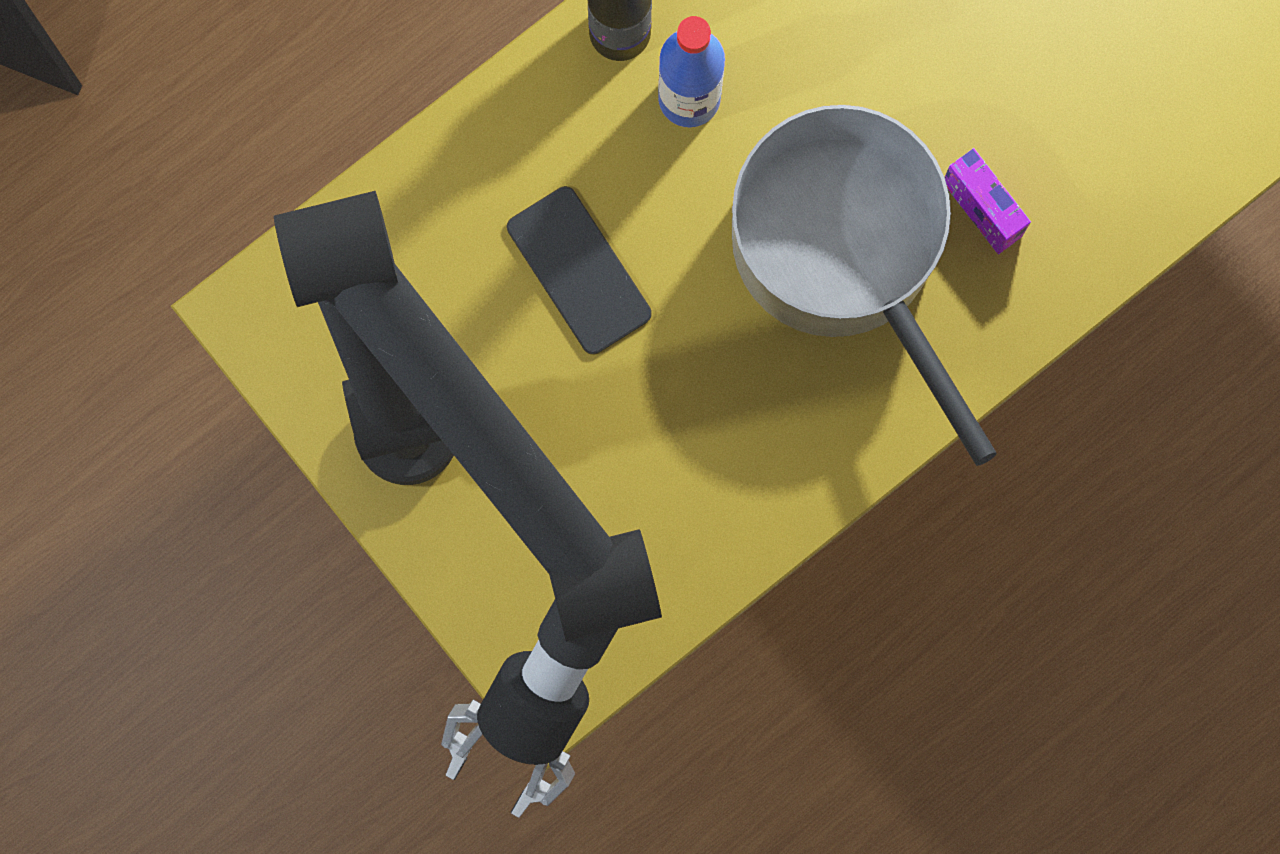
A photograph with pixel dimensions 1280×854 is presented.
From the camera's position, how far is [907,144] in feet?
9.76

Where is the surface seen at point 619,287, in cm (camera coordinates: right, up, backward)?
(-1.9, 13.2, -302.7)

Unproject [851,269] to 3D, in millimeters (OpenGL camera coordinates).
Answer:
(201, 150, -3034)

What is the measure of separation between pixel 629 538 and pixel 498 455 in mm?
139

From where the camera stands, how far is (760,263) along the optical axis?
119.49 inches

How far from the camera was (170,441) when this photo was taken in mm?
3930

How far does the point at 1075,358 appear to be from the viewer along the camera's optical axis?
12.951 ft

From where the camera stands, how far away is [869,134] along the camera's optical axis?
3013 millimetres

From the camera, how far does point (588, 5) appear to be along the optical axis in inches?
116.29

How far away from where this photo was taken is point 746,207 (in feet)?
9.98

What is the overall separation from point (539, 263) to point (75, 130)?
1.16 meters

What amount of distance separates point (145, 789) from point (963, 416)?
1.41 m

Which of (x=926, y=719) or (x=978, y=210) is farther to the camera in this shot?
(x=926, y=719)

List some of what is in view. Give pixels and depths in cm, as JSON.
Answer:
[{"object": "phone", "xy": [579, 270], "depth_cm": 302.9}, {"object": "box", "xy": [986, 201], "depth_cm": 297.8}]

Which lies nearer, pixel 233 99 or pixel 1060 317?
pixel 1060 317

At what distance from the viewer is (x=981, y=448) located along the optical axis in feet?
9.41

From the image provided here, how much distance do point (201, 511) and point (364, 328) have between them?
1502 mm
